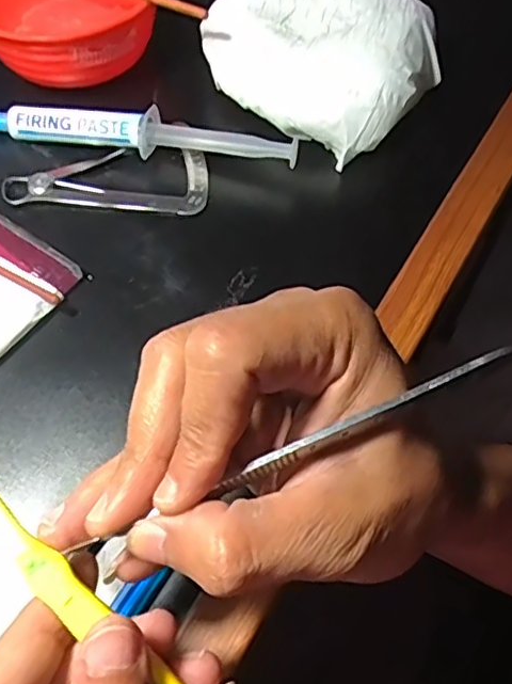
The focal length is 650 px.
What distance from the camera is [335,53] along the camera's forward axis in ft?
1.067

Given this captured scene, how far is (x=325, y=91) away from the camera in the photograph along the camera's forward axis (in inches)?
12.73

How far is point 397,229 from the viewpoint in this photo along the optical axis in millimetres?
337

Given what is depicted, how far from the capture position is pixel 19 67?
34.2 centimetres

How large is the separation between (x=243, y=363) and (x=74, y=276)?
0.165 meters

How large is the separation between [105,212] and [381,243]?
0.465 feet

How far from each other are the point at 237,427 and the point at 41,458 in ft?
0.407

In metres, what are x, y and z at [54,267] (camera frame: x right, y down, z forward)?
(-0.093, -0.035, 0.302)

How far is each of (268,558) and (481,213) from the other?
22.7cm

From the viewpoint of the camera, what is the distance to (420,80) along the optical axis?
1.112 ft

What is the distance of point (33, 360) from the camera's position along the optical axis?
0.940ft

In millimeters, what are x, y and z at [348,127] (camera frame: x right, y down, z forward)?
(46, -108, 323)

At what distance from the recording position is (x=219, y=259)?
314 mm

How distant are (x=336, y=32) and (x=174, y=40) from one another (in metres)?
0.101

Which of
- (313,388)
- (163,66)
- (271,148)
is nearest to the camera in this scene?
(313,388)

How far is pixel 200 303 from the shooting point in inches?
11.72

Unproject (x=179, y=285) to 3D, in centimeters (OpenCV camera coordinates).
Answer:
(-3.6, -2.6, 30.3)

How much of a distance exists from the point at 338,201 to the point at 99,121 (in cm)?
12.9

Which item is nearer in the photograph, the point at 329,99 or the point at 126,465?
the point at 126,465

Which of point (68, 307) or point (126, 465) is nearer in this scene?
point (126, 465)

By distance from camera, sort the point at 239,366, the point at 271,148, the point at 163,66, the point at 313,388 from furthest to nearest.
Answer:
the point at 163,66 → the point at 271,148 → the point at 313,388 → the point at 239,366

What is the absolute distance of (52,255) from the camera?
0.306 metres

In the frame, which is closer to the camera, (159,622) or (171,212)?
(159,622)
